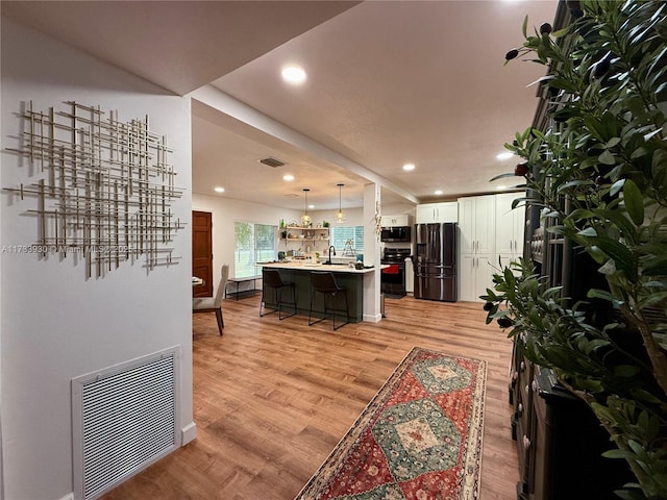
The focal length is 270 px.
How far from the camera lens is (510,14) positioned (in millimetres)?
1362

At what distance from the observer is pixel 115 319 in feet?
4.90

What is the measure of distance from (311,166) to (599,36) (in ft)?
12.2

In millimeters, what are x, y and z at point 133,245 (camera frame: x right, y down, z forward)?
(-1155, -27, 1570)

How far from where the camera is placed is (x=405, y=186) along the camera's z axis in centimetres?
576

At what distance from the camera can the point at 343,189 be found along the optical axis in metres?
5.82

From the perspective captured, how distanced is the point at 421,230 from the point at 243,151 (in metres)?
4.41

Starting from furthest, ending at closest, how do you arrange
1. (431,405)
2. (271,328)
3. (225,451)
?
(271,328)
(431,405)
(225,451)

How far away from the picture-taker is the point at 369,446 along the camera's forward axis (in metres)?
1.79

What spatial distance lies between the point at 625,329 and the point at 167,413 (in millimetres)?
2270

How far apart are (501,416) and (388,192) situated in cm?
419

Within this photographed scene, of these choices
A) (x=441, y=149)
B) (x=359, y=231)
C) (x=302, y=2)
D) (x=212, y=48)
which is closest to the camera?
(x=302, y=2)

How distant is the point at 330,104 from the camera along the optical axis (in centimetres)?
227

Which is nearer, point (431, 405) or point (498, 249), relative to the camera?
point (431, 405)

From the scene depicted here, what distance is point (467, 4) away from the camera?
4.29 ft

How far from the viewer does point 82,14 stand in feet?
3.70

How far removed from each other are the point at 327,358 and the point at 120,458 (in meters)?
2.00

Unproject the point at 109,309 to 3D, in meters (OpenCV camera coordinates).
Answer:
(-1.22, 0.33, 1.48)

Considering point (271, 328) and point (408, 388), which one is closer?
point (408, 388)

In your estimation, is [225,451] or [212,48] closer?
[212,48]

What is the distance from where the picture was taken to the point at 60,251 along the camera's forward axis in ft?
4.32

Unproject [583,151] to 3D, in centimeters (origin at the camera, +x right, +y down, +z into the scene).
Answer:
(58, -23, 63)

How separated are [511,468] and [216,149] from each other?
13.2 ft
